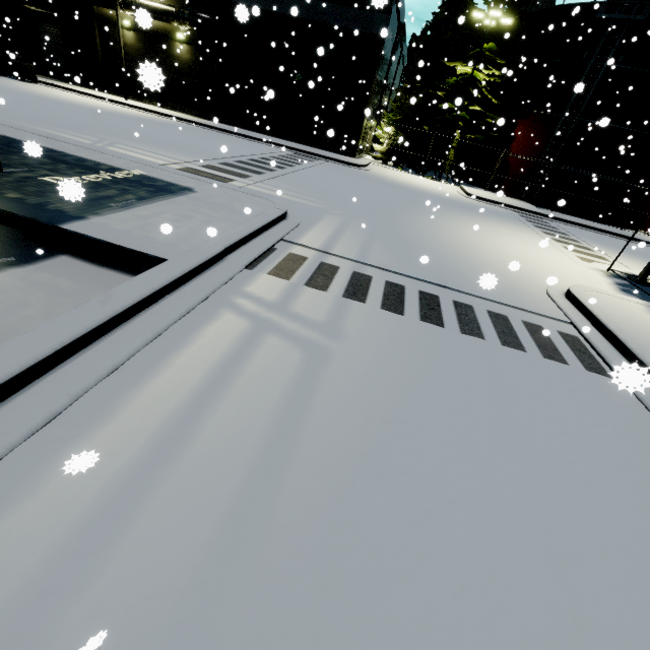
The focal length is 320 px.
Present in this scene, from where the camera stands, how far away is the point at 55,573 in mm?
1887

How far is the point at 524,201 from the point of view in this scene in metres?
25.6

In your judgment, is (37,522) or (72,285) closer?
(37,522)

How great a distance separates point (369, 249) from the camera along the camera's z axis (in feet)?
26.8

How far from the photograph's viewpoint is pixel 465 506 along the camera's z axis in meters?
2.80

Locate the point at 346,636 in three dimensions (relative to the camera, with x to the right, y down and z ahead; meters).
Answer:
(0.13, 1.84, 1.93)

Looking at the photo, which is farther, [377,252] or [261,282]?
[377,252]

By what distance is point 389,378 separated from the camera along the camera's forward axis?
4.04 meters

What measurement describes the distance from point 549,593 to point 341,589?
5.11 ft

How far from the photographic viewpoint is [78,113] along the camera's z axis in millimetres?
16703

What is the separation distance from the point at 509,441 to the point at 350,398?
1.80 metres

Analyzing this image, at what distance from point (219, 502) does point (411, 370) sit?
2.76m

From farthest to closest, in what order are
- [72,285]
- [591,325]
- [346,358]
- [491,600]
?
[591,325], [72,285], [346,358], [491,600]

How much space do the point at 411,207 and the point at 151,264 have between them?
12.1m

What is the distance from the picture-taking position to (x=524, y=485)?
10.2 feet

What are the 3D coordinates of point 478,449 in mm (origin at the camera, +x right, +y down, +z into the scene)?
(1603, 1296, 3387)

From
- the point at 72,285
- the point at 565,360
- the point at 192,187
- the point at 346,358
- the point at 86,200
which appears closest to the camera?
the point at 346,358

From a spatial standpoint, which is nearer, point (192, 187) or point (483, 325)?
point (483, 325)

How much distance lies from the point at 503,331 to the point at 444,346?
1737 mm

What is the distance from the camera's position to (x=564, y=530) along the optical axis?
9.21ft

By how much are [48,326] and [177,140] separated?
1651 centimetres

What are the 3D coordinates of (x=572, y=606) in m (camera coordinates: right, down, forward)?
(1.76, 2.01, 2.31)

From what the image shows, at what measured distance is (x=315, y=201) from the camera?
11.3m
